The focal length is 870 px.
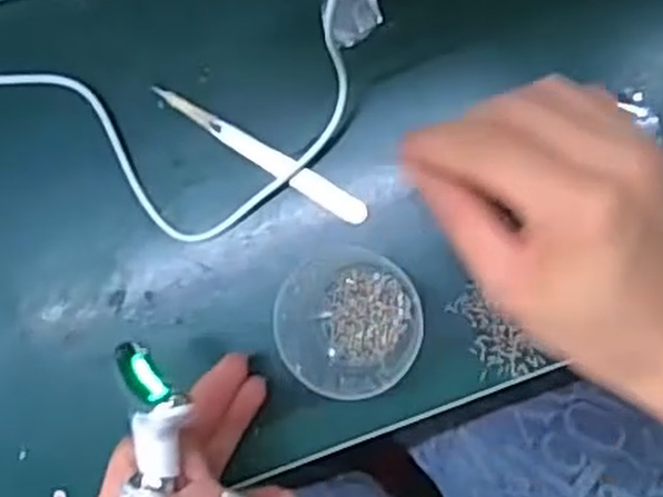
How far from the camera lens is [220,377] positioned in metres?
0.413

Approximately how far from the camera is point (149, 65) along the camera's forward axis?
44.2cm

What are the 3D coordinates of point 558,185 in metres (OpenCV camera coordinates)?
(0.078, -0.022, 0.298)

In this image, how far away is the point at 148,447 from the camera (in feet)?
1.182

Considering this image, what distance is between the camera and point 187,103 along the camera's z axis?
0.439m

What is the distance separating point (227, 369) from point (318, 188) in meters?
0.097

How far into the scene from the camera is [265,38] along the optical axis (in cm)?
43.9

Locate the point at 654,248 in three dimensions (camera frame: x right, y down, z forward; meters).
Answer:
(0.113, 0.000, 0.304)

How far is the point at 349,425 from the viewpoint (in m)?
0.433

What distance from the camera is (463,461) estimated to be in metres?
0.564

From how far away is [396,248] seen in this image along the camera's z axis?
1.396 ft

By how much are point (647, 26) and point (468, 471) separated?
0.987 feet

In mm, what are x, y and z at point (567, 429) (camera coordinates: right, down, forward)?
(145, 110, 535)

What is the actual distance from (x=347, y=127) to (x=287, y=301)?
0.092 meters

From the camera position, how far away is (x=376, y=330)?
41.3cm
